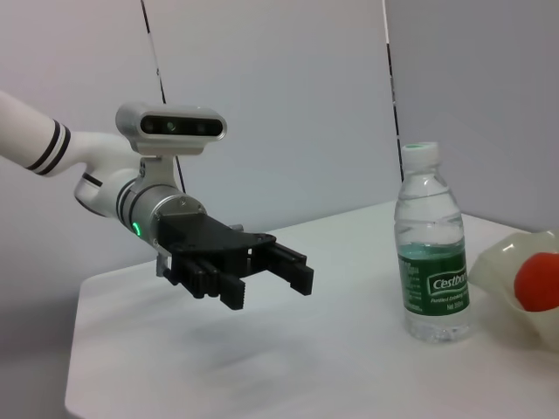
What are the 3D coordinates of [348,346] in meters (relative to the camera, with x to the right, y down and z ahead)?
(0.059, 0.129, 0.500)

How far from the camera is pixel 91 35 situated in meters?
0.821

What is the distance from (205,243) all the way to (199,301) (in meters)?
0.283

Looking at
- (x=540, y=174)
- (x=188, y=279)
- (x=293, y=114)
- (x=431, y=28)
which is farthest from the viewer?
(x=293, y=114)

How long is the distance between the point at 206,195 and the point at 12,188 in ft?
0.985

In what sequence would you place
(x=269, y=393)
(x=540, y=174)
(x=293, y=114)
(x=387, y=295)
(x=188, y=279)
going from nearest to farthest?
(x=188, y=279), (x=269, y=393), (x=387, y=295), (x=540, y=174), (x=293, y=114)

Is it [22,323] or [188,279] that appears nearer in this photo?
[188,279]

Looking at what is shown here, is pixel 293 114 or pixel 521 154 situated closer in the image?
pixel 521 154

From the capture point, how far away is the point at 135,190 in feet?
1.643

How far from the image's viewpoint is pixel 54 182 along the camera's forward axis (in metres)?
0.846

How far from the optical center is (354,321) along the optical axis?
548mm

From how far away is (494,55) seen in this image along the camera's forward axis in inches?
28.17

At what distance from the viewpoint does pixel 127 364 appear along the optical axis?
0.541m

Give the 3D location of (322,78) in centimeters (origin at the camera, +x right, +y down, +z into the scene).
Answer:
(6.5, -23.0, 92.7)

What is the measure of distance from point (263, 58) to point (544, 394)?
67.8 centimetres

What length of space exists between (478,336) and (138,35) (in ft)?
2.185

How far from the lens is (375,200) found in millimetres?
1001

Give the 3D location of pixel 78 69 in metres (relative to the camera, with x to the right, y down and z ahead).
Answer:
(-0.320, -0.219, 0.826)

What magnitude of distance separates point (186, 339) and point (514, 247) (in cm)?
35.7

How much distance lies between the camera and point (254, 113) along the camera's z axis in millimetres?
910

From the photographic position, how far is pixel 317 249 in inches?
31.57

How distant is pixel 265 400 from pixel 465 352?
177 mm

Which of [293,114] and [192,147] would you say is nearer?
[192,147]
